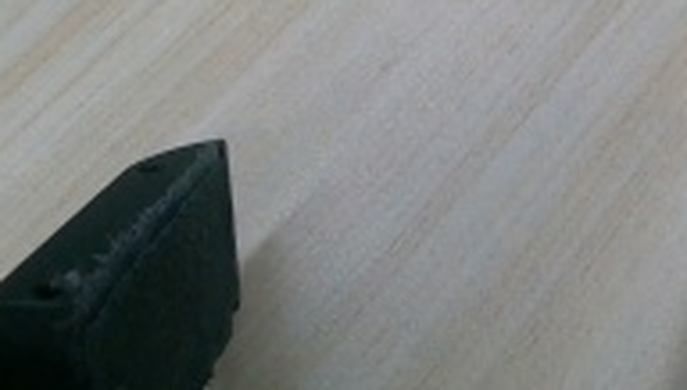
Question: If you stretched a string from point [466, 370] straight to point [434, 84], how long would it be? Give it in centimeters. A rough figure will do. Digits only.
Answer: 4

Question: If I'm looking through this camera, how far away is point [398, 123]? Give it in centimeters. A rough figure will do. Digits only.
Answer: 12

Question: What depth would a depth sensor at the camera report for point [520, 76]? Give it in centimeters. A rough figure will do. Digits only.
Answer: 12

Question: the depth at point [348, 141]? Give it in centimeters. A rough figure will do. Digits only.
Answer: 12

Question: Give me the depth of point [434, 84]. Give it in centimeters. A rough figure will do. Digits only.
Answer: 12

